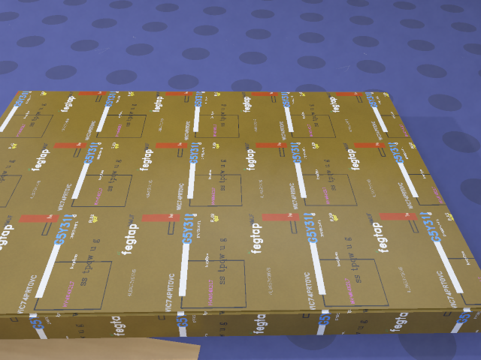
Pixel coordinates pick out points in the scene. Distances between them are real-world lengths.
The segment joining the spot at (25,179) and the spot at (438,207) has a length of 204 mm.
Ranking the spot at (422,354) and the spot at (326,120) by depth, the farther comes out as the spot at (326,120).
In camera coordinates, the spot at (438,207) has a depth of 216 mm.
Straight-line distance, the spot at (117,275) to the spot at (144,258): 13 mm.
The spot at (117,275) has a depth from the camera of 183 mm.
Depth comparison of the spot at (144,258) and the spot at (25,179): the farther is the spot at (25,179).
